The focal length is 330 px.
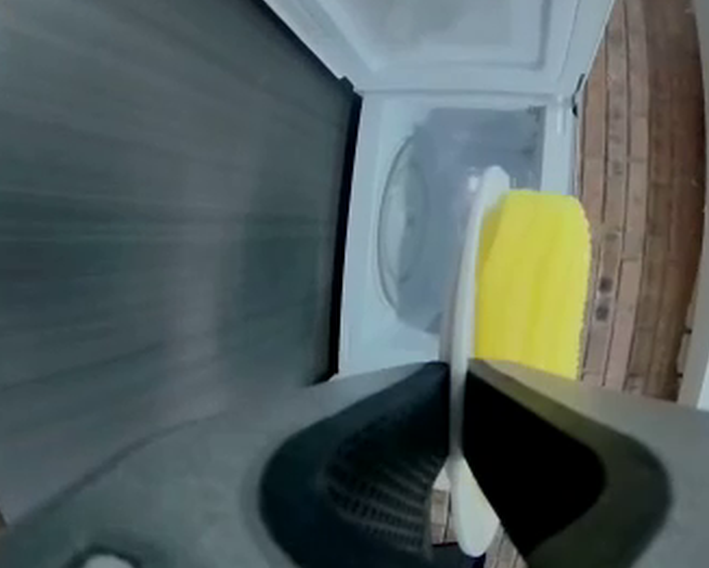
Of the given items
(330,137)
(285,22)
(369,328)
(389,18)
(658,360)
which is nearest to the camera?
(389,18)

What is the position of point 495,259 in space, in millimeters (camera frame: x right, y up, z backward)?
(59, 9, -130)

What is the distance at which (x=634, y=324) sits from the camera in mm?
614

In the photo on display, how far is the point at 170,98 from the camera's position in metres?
0.180

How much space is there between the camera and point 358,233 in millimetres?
361

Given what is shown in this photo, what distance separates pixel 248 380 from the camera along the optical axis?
0.300m

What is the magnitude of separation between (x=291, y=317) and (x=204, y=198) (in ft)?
0.497

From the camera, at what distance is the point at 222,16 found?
7.23 inches

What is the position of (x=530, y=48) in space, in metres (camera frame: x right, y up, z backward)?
(0.127, 0.181, -0.184)

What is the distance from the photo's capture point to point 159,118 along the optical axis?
0.180 meters

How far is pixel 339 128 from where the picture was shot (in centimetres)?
33.9

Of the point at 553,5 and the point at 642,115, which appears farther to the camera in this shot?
the point at 642,115

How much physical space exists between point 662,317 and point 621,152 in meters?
0.430

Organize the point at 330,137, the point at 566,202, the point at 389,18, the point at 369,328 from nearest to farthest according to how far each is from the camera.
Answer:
the point at 566,202 → the point at 389,18 → the point at 330,137 → the point at 369,328

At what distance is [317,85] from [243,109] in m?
0.098

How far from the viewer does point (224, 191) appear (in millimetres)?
239

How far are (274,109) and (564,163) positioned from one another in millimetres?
270

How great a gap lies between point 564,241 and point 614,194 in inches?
27.68

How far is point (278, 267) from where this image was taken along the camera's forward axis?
0.311 m

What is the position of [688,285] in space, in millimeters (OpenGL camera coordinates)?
(777, -49, -529)

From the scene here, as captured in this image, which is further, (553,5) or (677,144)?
(677,144)

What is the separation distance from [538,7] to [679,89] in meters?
0.768

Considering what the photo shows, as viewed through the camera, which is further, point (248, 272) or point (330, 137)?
point (330, 137)
